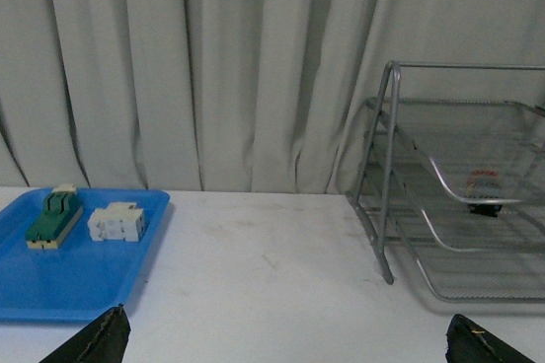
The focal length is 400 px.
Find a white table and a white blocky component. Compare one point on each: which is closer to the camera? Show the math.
White table: pixel (266, 312), depth ≈ 48.0 cm
White blocky component: pixel (118, 224), depth ≈ 58.8 cm
Depths: 48.0 < 58.8
Closer: white table
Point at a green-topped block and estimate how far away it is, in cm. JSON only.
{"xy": [52, 217], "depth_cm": 61.0}
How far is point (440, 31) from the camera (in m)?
0.58
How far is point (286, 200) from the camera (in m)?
0.74
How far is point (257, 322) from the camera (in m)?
0.47
